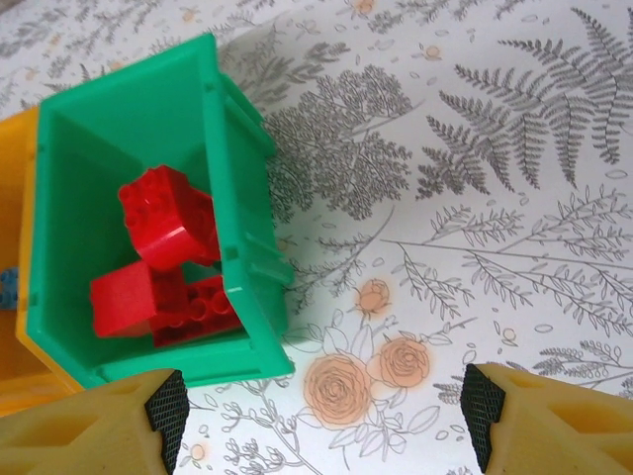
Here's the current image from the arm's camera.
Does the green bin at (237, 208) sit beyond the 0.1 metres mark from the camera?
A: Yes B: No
A
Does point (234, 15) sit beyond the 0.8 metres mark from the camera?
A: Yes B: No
B
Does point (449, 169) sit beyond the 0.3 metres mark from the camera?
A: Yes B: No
B
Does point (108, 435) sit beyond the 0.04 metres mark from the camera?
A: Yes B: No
A
